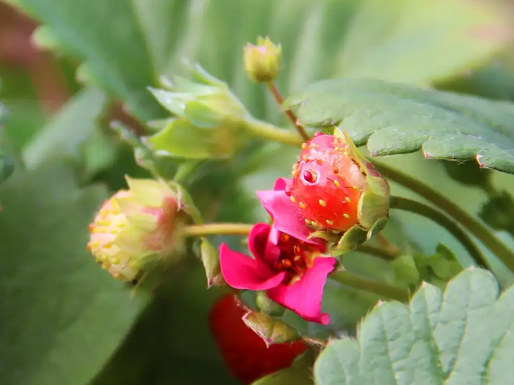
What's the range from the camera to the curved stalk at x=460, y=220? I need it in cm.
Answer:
25.3 centimeters
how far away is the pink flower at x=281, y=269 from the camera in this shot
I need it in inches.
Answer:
9.7 inches
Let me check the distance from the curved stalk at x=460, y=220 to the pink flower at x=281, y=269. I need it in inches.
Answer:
1.4 inches
